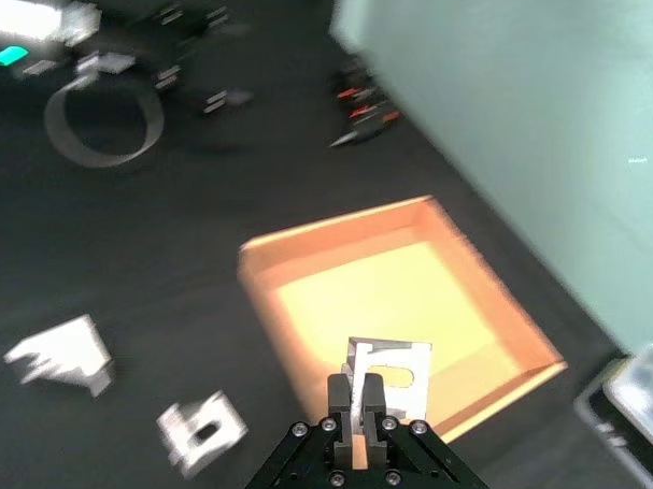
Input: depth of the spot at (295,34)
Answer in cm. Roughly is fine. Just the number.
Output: 67
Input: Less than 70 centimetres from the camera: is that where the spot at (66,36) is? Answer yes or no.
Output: yes
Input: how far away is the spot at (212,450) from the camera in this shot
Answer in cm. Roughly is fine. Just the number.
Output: 26
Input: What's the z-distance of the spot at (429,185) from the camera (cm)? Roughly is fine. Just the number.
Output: 52
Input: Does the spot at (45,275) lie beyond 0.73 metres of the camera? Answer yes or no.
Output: no
